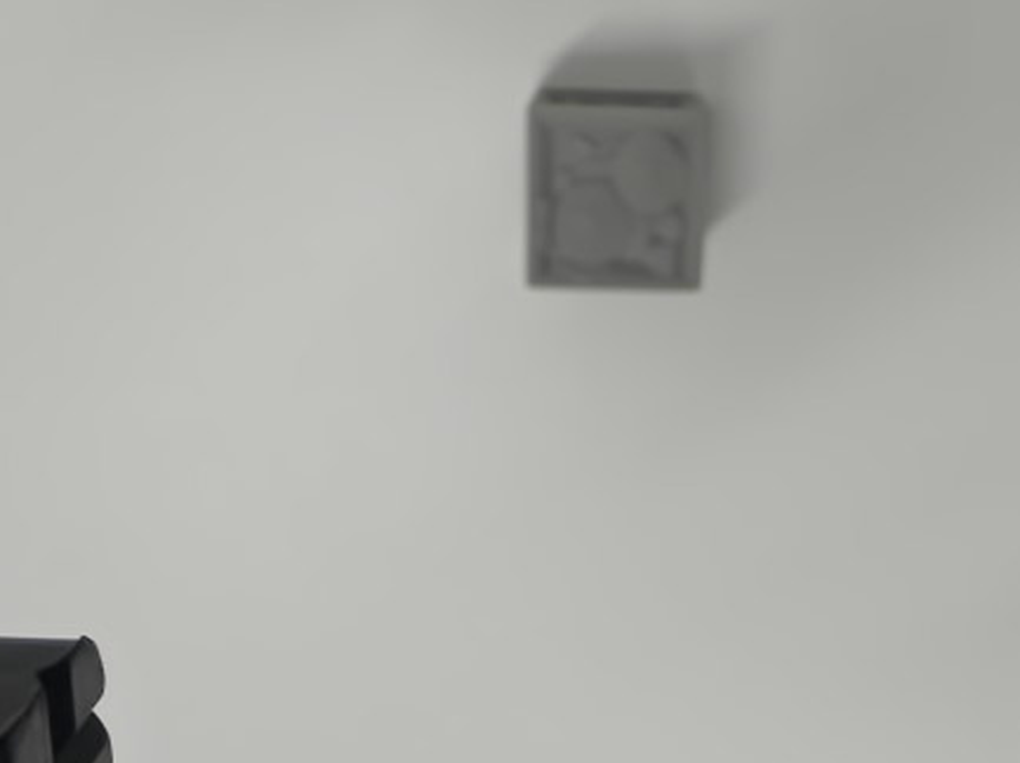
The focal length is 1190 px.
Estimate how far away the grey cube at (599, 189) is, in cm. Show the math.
Physical span ≈ 5.2 cm
Edges: (532, 188), (706, 191)
Apparent span = √((706 - 532)² + (191 - 188)²) = 174 px
Distance from the camera = focal length × physical span / apparent span = 1190 × 5.2 / 174 = 35.6 cm
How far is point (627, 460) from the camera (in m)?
0.43
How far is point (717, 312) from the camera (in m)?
0.42
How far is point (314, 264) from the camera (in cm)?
41.5
